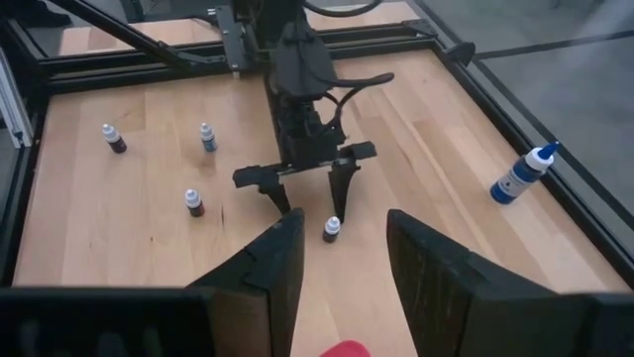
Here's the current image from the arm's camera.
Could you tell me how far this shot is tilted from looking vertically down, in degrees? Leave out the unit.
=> 35
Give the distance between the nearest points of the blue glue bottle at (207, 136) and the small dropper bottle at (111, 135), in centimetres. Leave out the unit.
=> 11
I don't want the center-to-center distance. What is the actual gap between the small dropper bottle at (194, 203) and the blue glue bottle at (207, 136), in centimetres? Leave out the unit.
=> 10
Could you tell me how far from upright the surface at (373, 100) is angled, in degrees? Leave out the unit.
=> 90
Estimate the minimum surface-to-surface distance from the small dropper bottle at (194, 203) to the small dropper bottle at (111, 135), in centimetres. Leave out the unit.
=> 15
